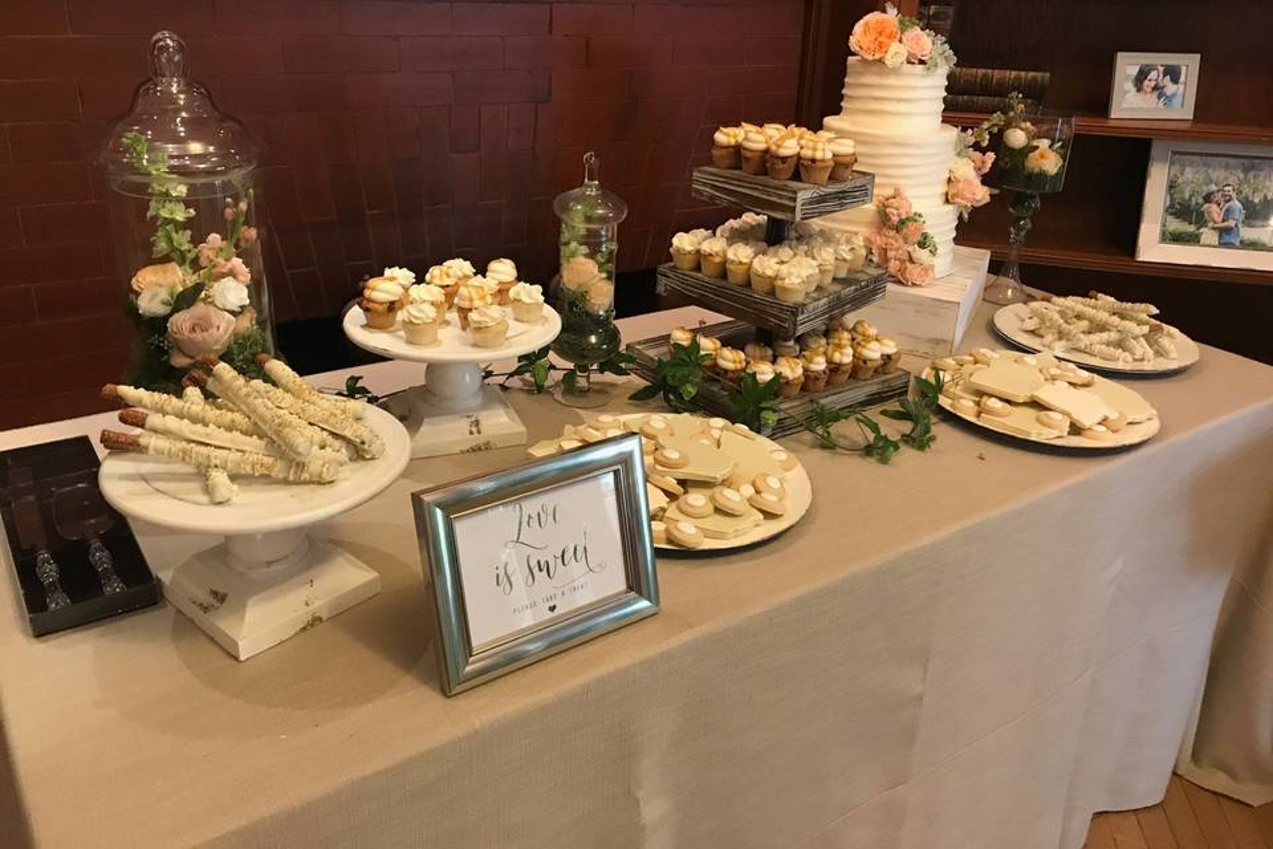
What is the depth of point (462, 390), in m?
1.22
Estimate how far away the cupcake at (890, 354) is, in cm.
141.0
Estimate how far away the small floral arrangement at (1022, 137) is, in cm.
174.2
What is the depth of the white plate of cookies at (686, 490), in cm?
108.4
